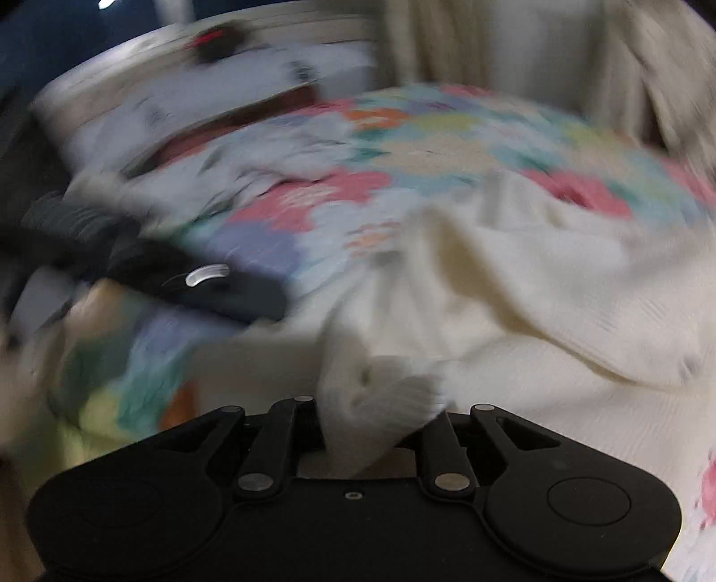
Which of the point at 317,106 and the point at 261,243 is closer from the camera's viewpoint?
the point at 261,243

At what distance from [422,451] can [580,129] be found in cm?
68.9

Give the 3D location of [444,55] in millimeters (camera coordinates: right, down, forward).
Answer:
(326, -897, 882)

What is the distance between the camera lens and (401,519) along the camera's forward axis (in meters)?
0.049

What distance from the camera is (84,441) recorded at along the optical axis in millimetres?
178

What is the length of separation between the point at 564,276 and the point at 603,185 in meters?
0.285

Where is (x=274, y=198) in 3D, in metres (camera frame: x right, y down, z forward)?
(-0.092, -0.137, 0.377)

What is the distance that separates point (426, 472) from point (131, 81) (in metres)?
1.082

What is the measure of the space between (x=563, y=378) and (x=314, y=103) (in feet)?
2.832

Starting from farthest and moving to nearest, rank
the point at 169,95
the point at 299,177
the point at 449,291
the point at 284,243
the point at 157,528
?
the point at 169,95
the point at 299,177
the point at 284,243
the point at 449,291
the point at 157,528

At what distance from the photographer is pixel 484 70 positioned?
3.387 ft

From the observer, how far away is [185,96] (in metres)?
0.538

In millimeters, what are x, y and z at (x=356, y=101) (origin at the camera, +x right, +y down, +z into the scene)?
(13, -510, 694)

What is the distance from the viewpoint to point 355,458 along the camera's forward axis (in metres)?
0.091

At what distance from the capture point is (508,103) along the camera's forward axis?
0.582 m

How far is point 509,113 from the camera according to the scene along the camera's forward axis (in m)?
0.519

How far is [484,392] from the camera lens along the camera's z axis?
4.69 inches

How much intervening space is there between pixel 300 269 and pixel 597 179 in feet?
1.234

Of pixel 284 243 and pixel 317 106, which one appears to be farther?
pixel 317 106

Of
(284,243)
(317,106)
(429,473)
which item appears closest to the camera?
(429,473)

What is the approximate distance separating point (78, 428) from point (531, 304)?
31.6cm

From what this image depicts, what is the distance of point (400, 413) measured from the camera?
87 mm

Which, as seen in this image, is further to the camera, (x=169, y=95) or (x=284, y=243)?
(x=169, y=95)
